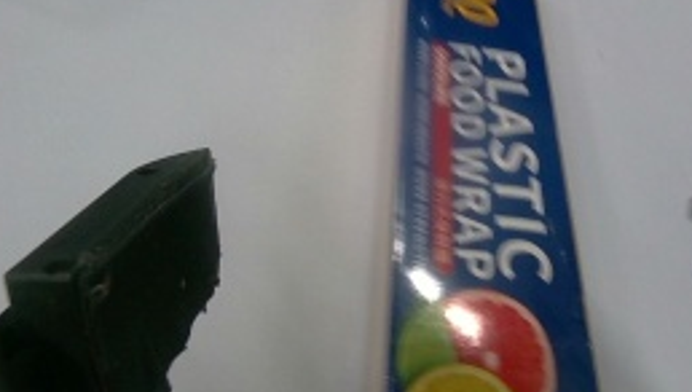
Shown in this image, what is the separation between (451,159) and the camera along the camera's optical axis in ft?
0.553

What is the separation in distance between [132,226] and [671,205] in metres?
0.229

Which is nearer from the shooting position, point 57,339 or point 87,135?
point 57,339

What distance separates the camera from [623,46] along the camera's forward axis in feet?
0.930

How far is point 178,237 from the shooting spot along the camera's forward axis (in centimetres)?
8.2

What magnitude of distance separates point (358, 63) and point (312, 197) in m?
0.073

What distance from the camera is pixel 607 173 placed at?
0.789ft

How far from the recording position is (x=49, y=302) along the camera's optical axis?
65 mm

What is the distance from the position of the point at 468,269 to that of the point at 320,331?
65mm

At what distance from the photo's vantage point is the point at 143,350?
0.247 feet

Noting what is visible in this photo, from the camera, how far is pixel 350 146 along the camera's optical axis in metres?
0.235

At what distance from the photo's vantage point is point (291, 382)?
0.610ft

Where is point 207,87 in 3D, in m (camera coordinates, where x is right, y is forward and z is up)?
(-0.057, 0.244, 0.045)

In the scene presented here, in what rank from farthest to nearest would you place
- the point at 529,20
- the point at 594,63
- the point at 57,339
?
1. the point at 594,63
2. the point at 529,20
3. the point at 57,339

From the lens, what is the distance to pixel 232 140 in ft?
0.758

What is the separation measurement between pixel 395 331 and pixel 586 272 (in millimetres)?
108

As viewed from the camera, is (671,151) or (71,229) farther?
(671,151)

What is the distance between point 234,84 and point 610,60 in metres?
0.183

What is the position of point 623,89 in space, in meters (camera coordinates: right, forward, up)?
(0.134, 0.267, 0.051)

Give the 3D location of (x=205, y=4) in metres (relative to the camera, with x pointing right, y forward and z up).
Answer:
(-0.065, 0.270, 0.089)

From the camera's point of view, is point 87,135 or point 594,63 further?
point 594,63

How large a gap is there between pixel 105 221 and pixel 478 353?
0.095 meters

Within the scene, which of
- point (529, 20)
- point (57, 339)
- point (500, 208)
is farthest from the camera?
point (529, 20)
